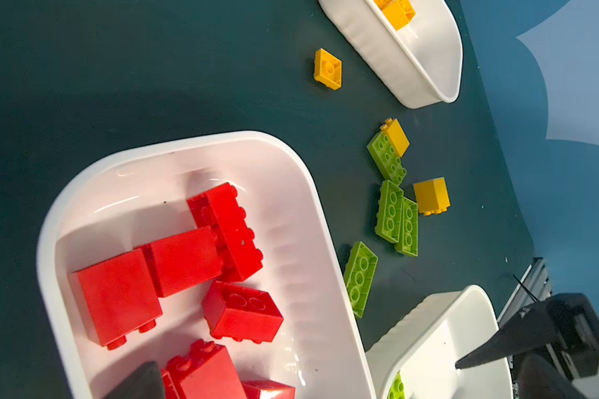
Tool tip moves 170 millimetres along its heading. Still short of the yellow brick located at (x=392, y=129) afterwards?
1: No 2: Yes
2: Yes
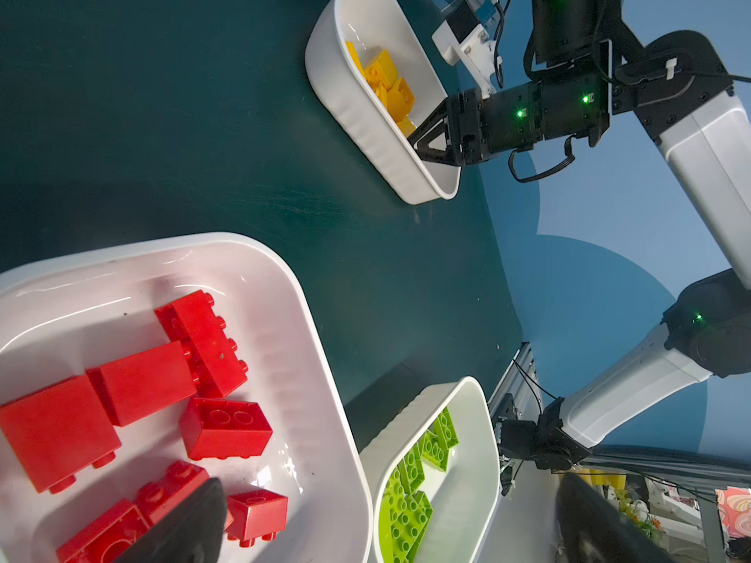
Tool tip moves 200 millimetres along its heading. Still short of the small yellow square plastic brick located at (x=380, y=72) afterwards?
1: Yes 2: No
1: Yes
